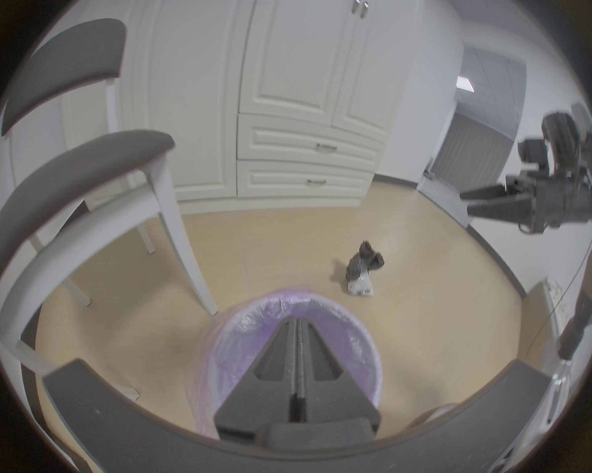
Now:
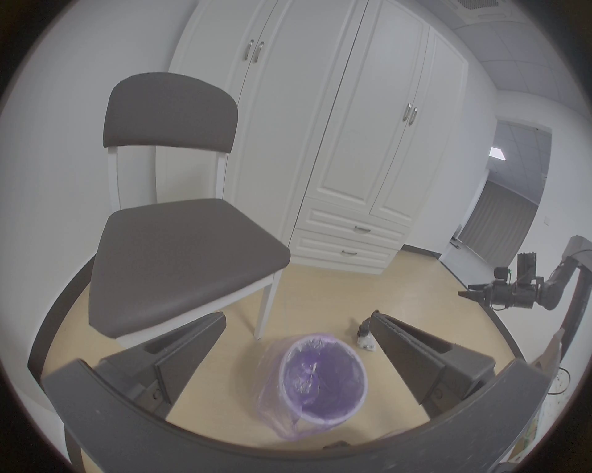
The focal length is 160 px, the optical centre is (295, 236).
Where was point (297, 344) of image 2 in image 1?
[238, 318]
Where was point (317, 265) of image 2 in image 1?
[280, 205]
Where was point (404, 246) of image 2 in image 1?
[377, 175]
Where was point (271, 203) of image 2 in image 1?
[197, 133]
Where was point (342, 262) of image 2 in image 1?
[310, 196]
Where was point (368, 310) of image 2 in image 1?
[354, 245]
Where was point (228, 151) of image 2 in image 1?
[116, 72]
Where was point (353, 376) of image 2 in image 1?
[354, 353]
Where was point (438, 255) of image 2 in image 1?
[415, 184]
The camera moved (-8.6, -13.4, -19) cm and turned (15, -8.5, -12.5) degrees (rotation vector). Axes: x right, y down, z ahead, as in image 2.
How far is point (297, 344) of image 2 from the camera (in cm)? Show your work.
Match in image 1: (238, 318)
Lens distortion: too large to triangulate
Depth ~ 35.8 cm
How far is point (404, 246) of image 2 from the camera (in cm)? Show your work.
Match in image 1: (377, 175)
Lens distortion: too large to triangulate
Depth ~ 174.9 cm
